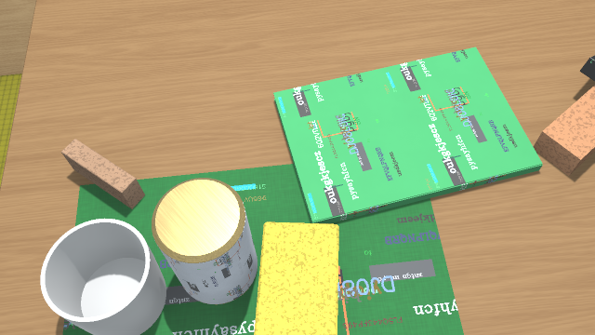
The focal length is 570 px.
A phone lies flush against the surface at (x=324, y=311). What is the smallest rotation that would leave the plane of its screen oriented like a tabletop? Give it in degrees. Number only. 0
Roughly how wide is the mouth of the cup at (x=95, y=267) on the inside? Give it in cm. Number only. 8.1
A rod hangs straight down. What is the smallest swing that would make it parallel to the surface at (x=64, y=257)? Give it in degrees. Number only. 2
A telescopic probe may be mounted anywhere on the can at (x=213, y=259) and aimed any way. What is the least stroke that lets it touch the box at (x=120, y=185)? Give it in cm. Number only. 7.4
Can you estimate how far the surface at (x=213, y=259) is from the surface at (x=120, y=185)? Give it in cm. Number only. 16.6
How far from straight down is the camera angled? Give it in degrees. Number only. 31
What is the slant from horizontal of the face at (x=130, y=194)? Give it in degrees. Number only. 90
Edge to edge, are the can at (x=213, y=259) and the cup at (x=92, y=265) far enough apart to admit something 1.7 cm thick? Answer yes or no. No.
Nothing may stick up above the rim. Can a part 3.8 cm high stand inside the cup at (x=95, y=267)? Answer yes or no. Yes.
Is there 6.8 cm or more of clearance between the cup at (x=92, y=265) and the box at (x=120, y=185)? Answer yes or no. No.
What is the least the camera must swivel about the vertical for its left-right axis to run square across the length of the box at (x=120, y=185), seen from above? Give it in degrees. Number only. 52
